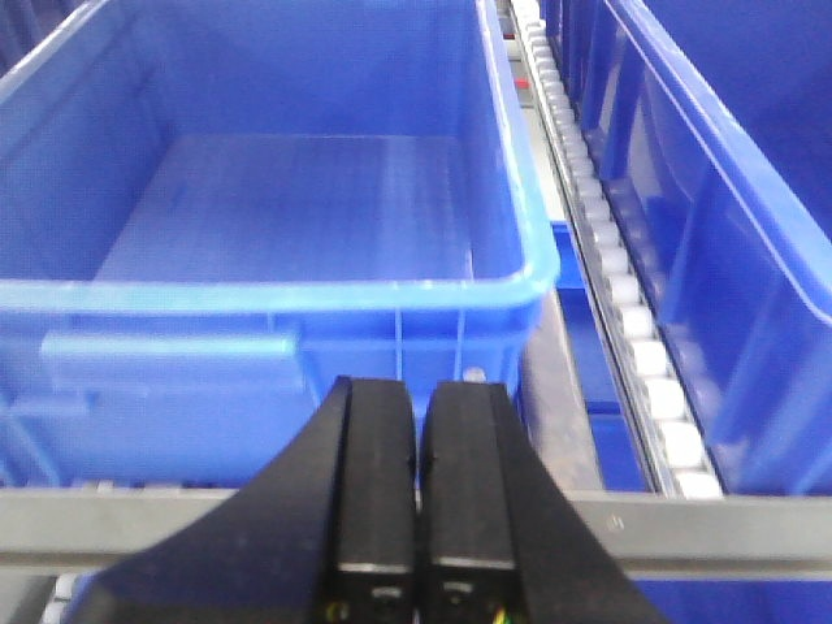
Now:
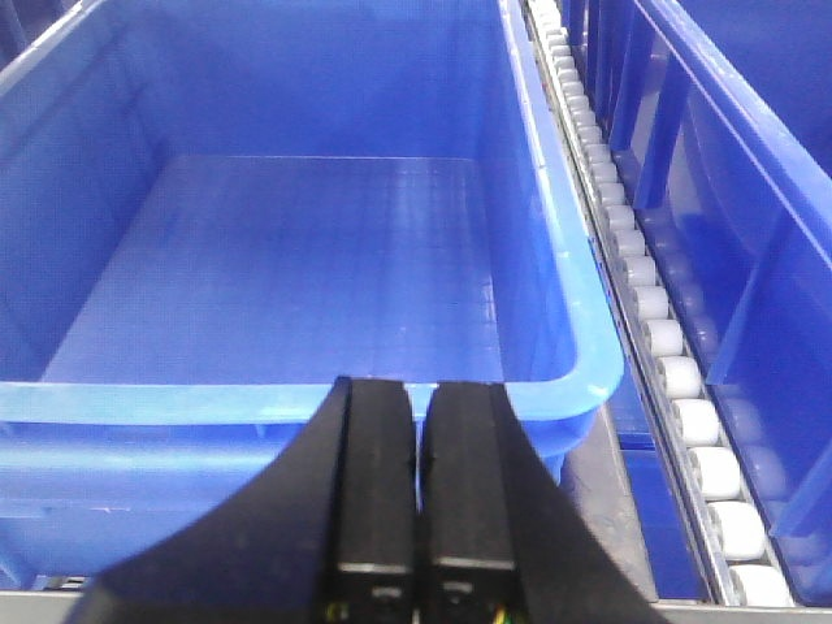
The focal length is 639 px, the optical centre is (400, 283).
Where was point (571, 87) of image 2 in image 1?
[547, 74]
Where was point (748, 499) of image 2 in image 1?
[690, 420]
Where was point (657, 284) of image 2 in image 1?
[619, 245]
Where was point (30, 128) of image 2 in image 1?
[56, 101]
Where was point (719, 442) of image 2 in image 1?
[668, 375]
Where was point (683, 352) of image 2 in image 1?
[639, 302]
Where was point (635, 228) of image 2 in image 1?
[601, 198]
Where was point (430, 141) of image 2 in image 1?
[416, 121]
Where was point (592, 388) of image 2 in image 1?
[533, 282]
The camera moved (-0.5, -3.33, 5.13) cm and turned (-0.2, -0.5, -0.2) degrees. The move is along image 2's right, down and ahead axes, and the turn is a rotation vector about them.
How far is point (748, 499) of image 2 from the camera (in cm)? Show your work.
In image 1: (690, 420)
Lens distortion: small
Corrected for the turn = (690, 420) rotated by (0.2, 0.5, 0.2) degrees = (696, 419)
Disparity in y = 419 - 499 = -80 px
Pixels from centre = 419 - 283 = 136 px
Depth = (focal length * move down - pixels from centre * move ahead) / disparity = (639 * (-3.33) - 136 * 5.13) / (-80) = (-2127.87 - 697.68) / (-80) = -2825.55 / (-80) = 35.3 cm
